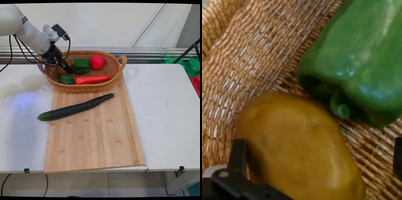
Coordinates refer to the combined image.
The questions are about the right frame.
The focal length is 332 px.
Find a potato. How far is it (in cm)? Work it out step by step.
Location: (300, 146)
Endpoints: (250, 169), (343, 135)
Apparent size = √((343 - 250)² + (169 - 135)²) = 99 px
Actual size ≈ 5.6 cm
Distance = focal length × actual size / apparent size = 332 × 5.6 / 99 = 18.8 cm
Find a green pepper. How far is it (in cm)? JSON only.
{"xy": [372, 52], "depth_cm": 18.0}
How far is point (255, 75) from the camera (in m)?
0.23
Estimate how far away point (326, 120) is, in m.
0.19
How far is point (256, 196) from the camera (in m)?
0.11
